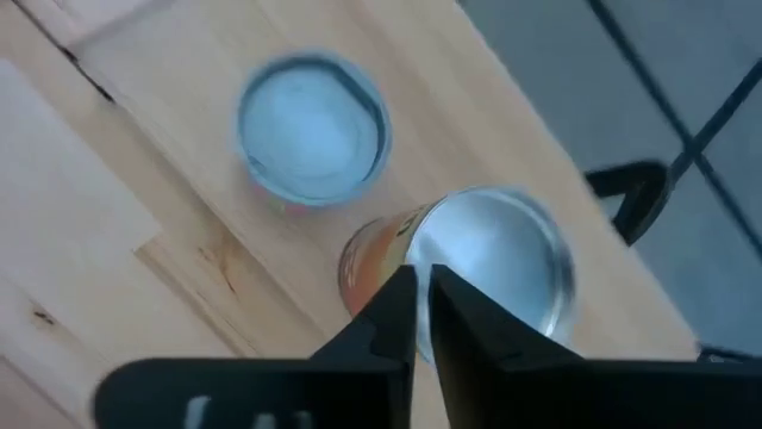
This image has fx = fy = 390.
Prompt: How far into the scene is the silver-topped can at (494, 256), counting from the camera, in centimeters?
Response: 13.6 cm

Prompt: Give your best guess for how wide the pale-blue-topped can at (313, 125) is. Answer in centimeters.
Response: 6.0 cm

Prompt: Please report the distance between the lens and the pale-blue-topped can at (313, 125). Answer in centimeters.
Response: 15.7 cm

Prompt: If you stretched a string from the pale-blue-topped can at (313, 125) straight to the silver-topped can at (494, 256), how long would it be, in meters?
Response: 0.087 m

